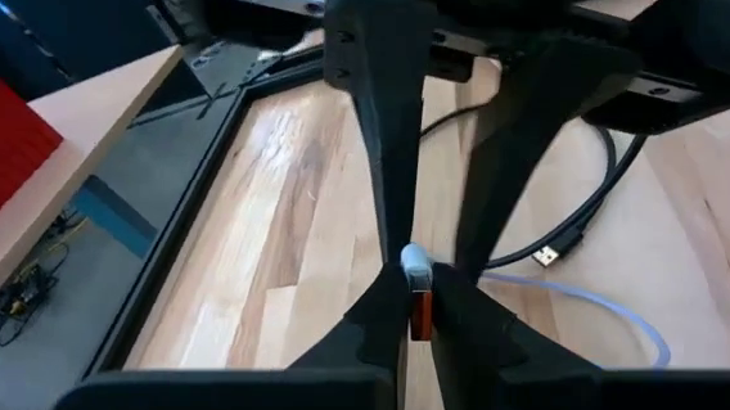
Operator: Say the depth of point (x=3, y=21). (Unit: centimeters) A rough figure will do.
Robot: 275
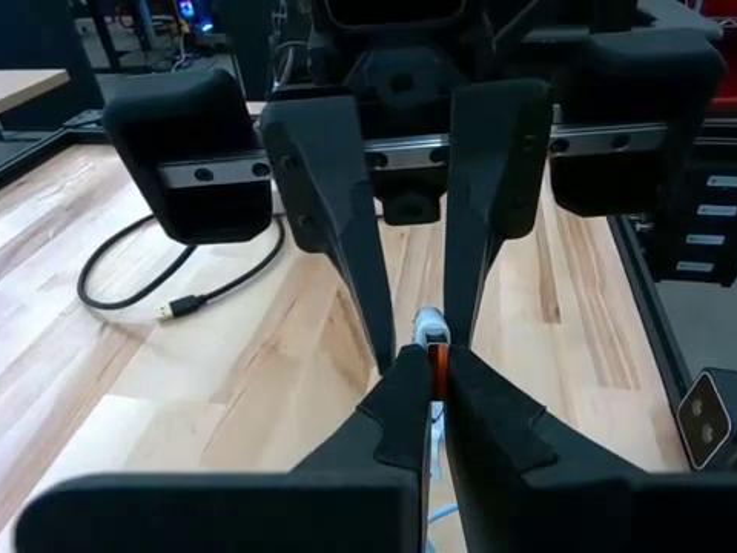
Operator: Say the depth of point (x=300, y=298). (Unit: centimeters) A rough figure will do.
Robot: 43
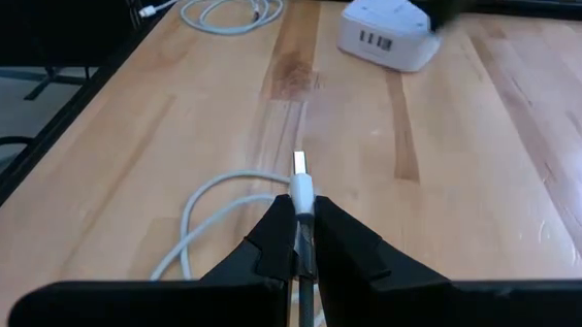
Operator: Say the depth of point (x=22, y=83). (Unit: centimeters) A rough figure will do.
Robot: 166
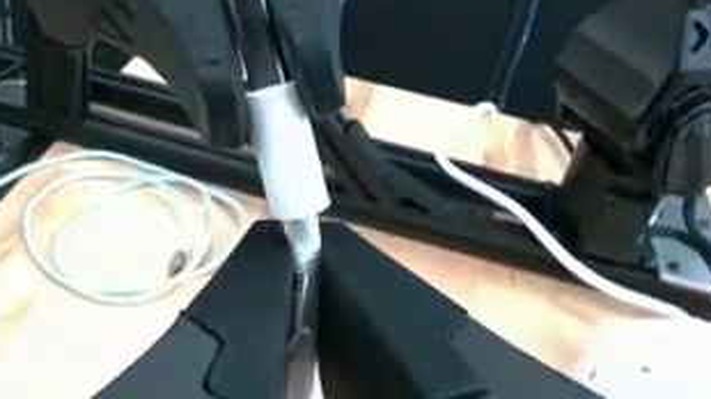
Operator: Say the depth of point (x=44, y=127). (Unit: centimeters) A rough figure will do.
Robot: 49
